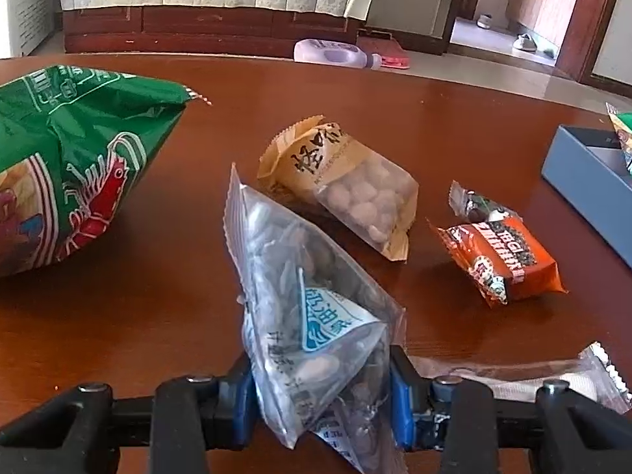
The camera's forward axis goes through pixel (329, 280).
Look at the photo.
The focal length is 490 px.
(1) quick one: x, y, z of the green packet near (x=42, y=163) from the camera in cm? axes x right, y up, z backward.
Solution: -9.3, 2.4, -13.5
